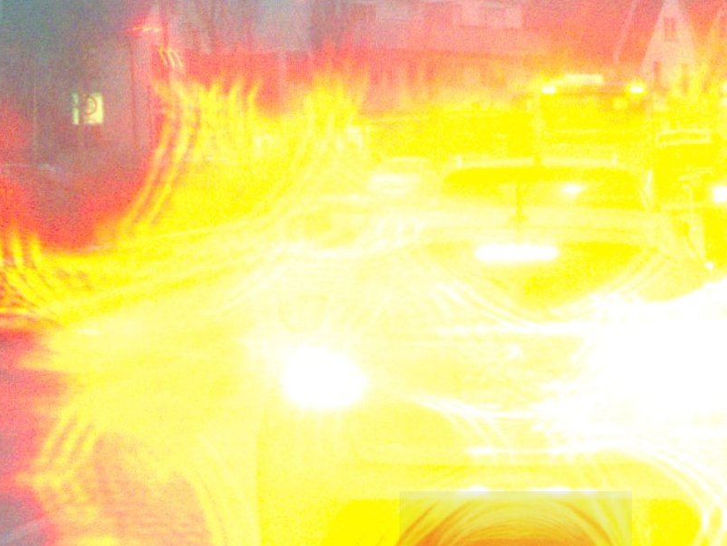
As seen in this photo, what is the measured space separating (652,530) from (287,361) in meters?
1.24

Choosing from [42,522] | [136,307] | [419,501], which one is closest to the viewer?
[419,501]

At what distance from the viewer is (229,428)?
977cm

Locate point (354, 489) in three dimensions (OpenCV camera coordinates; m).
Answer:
(-0.03, 0.67, 9.72)

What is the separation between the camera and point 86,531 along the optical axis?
45.2ft

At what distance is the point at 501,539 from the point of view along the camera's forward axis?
956cm

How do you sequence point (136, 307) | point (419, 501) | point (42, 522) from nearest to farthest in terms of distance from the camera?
1. point (419, 501)
2. point (42, 522)
3. point (136, 307)

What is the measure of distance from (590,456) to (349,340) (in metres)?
0.89

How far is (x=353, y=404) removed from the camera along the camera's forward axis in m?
9.77

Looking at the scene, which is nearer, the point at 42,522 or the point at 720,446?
the point at 720,446

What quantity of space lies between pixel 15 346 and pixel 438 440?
18.2 meters

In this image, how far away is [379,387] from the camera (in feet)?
32.1

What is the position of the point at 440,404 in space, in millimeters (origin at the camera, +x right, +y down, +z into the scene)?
(236, 402, 9664)

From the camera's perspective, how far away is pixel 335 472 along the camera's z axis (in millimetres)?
9743

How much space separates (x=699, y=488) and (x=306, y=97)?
207 feet

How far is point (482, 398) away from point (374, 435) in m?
0.36

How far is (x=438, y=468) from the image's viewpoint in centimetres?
968

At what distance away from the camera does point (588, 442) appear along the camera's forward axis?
9.61 meters

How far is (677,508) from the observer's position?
377 inches

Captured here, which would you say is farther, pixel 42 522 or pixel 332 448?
pixel 42 522

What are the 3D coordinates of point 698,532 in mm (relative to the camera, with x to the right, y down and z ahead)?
(1029, 793, 9574)

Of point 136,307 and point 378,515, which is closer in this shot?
point 378,515

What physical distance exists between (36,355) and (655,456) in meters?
17.1
